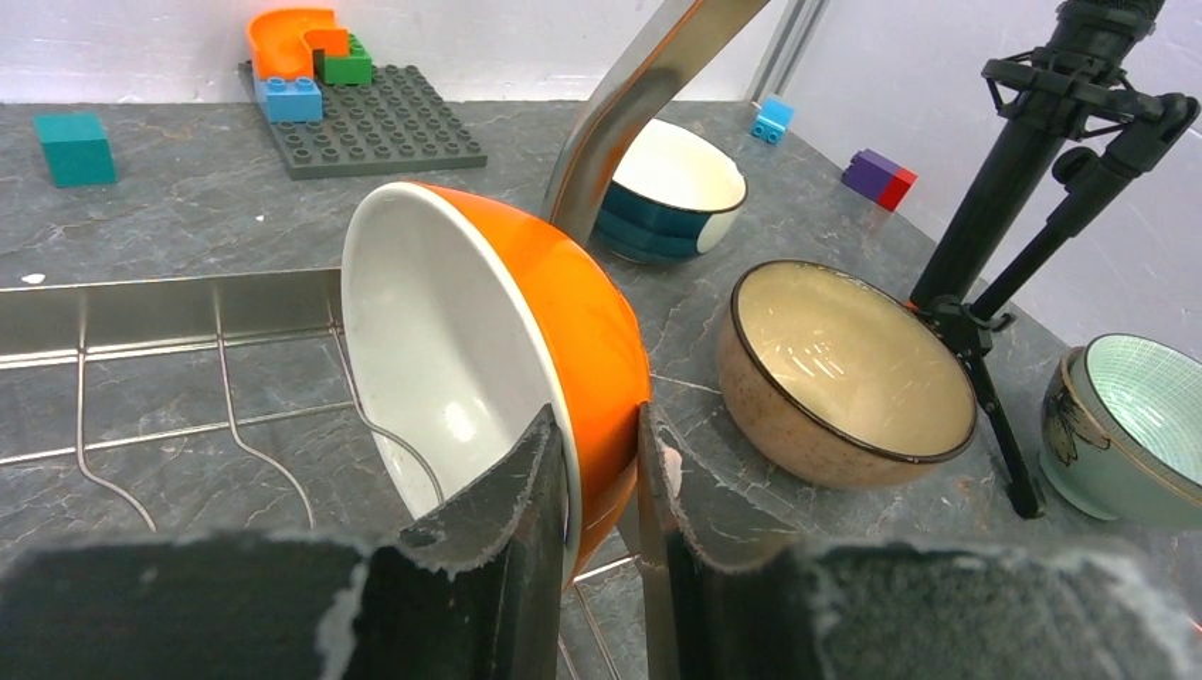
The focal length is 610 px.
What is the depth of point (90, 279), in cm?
27.1
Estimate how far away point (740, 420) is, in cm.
28.8
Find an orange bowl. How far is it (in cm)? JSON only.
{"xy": [581, 310], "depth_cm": 13.4}
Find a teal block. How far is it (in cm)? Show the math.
Position in the image: (72, 138)
Opposite edges: (67, 115), (83, 184)
Apparent size = sqrt((83 - 67)^2 + (184 - 115)^2) = 71 px
Real size ≈ 3.3 cm
Distance from the camera = focal length * real size / apparent size = 610 * 3.3 / 71 = 28.4 cm
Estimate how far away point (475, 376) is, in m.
0.20
